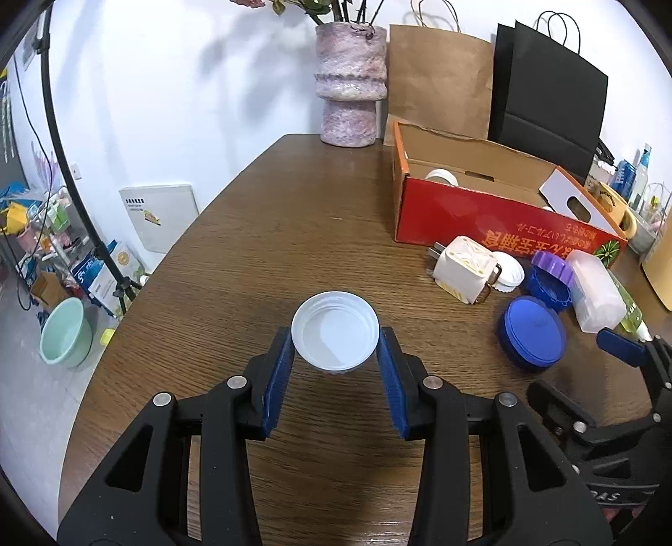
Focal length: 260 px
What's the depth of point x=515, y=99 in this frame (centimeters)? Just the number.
29

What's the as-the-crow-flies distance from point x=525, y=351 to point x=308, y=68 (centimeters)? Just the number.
59

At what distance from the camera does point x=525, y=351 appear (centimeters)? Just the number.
14

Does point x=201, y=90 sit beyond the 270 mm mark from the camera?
yes

